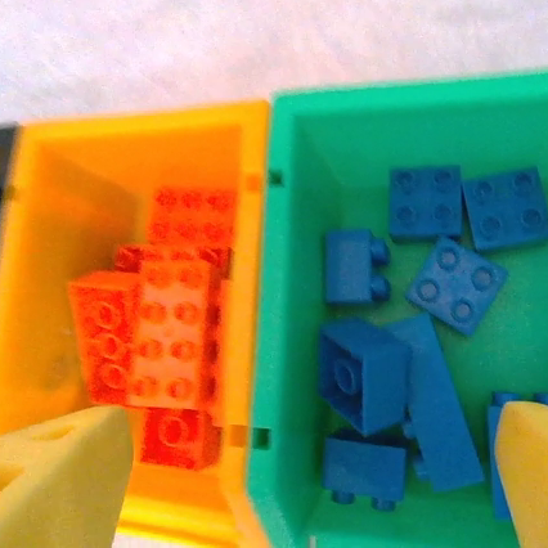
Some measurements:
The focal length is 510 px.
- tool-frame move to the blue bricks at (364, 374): 2.0 cm to the right, 4.9 cm down, 7.2 cm forward
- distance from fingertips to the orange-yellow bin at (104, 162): 19.0 cm
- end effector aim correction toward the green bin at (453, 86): 4.9 cm to the right, 4.4 cm up
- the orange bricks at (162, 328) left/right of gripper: left
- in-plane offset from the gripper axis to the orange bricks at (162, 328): 6.4 cm to the left, 5.9 cm down
